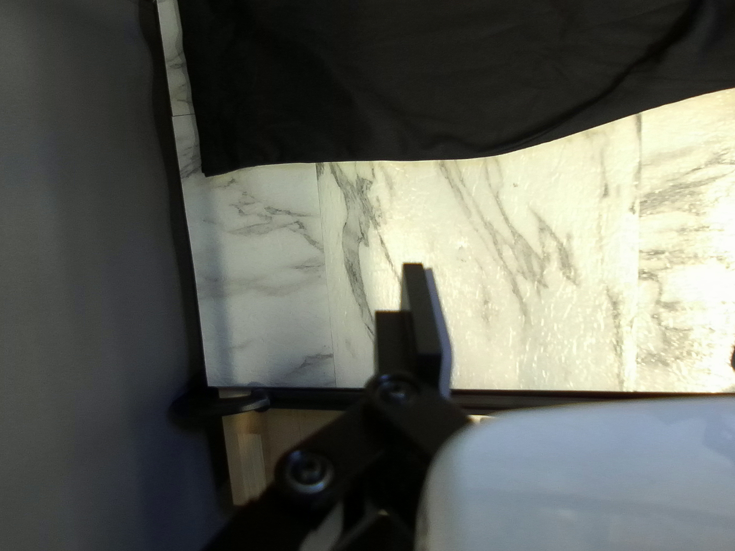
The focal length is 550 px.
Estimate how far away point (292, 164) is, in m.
0.57
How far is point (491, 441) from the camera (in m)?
0.07
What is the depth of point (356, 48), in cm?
53.5
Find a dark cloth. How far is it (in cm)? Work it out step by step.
Position in the image: (334, 79)
Opposite edges: (192, 87), (731, 87)
Size in the image = 731 - 192 = 539 px
True size ≈ 50.4 cm
Depth = focal length · true size / size in the image = 550 · 50.4 / 539 = 51.4 cm
